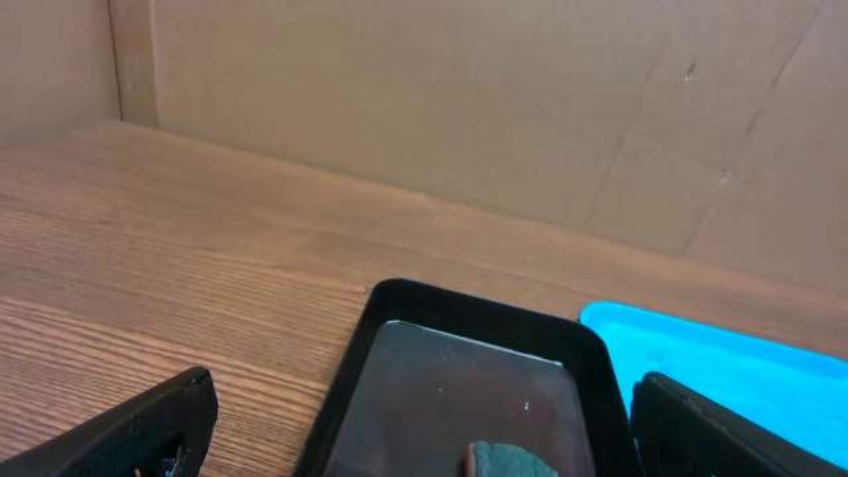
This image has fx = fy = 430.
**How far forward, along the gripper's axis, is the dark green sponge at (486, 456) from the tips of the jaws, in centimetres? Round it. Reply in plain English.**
Ignoring sideways offset, the dark green sponge at (486, 456) is ahead of the fingertips along the tool axis by 10 cm.

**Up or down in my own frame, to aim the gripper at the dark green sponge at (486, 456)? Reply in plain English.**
In the gripper's own frame, the vertical direction toward the dark green sponge at (486, 456) is down.

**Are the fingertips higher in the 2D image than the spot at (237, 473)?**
Yep.

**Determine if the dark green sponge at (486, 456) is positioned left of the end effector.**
nope

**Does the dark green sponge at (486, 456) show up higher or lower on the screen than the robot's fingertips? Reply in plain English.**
In the 2D image, the dark green sponge at (486, 456) appears lower than the robot's fingertips.

